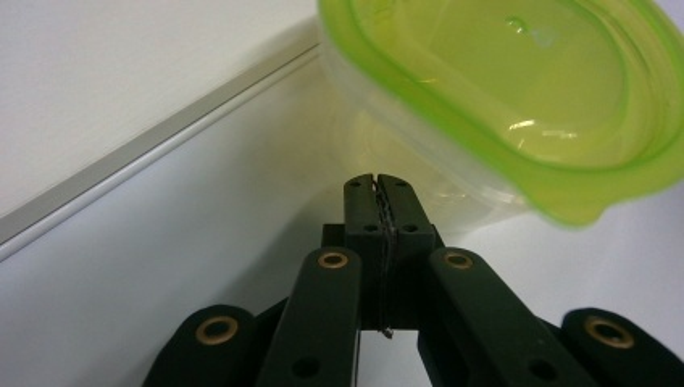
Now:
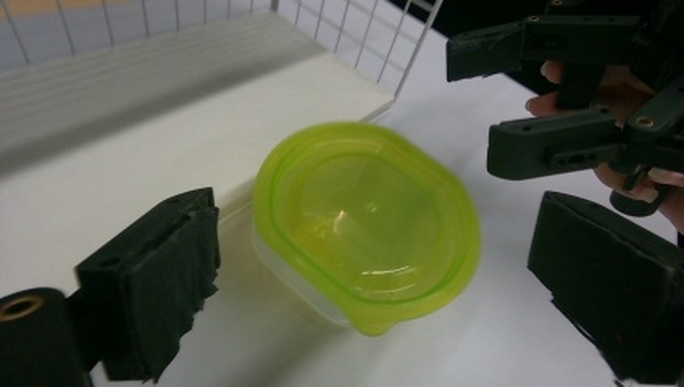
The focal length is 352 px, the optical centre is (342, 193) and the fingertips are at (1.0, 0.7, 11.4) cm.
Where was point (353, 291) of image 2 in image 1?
[519, 151]
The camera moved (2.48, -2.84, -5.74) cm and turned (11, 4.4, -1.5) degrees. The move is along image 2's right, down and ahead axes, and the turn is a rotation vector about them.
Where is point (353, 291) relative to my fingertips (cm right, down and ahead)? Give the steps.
In image 1: (519, 151)
Lens distortion: small
Without the rotation = (519, 151) rotated by (-11, -4.4, 1.5) degrees = (486, 223)
Shift in x = 486 − 353 = 133 px
Pixels from centre = 486 − 342 = 144 px
Depth = (focal length × move right − pixels from centre × move ahead) / shift = (352 × 2.48 − 144 × (-5.74)) / 133 = (872.96 − (-826.56)) / 133 = 1699.52 / 133 = 12.8 cm
Right of the camera = (x − centre x) × depth / focal length = (353 − 342) × 12.8 / 352 = 0.4 cm
Down from the camera = (y − centre y) × depth / focal length = (291 − 193) × 12.8 / 352 = 3.6 cm
Offset = (right, down, depth) − fingertips = (0.4, 3.6, 12.8) − (1.0, 0.7, 11.4) = (-0.6, 2.9, 1.4) cm
Would closing now pinch that exact spot? no
